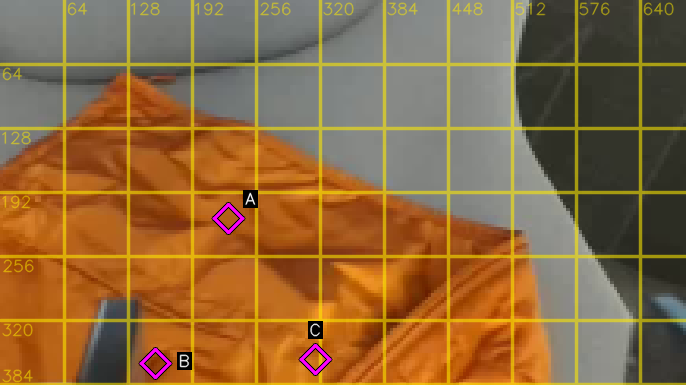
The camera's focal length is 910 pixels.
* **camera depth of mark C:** 63.3 centimeters.
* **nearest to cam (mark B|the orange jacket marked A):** Mark B.
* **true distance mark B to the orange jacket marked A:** 15.4 centimeters.
